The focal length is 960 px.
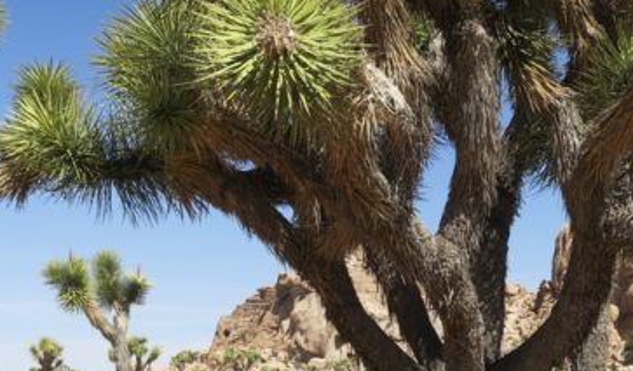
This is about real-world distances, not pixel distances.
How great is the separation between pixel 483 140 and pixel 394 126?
1.25 meters

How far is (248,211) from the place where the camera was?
298 inches

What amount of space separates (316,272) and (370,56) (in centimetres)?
193

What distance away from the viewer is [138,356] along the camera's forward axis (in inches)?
1799

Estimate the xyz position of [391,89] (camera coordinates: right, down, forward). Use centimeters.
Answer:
(48, -61, 612)

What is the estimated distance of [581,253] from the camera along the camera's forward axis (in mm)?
7395

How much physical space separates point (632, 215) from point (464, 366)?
5.62ft

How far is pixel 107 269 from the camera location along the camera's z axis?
23.1 m

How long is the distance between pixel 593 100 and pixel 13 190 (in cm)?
494

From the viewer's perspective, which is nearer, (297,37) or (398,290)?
(297,37)

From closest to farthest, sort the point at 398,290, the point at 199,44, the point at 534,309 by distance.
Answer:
the point at 199,44 < the point at 398,290 < the point at 534,309

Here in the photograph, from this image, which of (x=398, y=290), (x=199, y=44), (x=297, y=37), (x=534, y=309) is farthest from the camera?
(x=534, y=309)

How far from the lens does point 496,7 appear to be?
26.4 feet

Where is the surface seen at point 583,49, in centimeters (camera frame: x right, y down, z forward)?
(230, -117, 825)

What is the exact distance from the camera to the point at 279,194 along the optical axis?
7.98 m

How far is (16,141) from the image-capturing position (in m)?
7.87

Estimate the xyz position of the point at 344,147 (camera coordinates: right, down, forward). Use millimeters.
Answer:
(183, -248, 6236)

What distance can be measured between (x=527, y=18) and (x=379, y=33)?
1.71 meters

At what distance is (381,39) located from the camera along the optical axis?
22.9 feet

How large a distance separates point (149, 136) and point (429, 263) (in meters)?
2.21

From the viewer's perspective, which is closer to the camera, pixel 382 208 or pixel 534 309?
pixel 382 208

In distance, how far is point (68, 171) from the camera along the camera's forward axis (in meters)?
7.55

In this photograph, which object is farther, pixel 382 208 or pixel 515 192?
pixel 515 192
